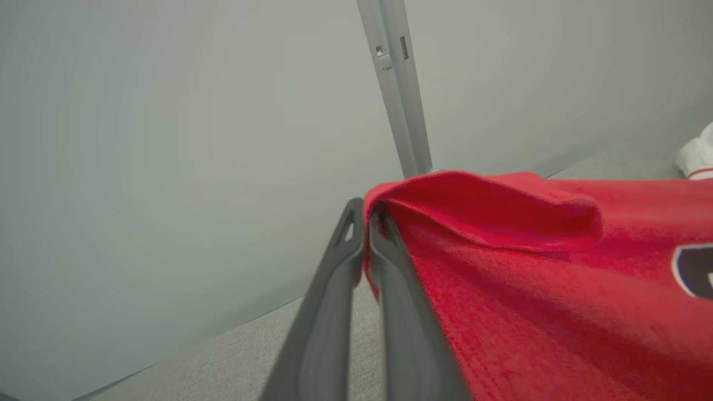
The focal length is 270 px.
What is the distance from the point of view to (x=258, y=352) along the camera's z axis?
0.753ft

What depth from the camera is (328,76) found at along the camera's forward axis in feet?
1.026

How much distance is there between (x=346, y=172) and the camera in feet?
1.176

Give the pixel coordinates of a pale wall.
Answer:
(167, 138)
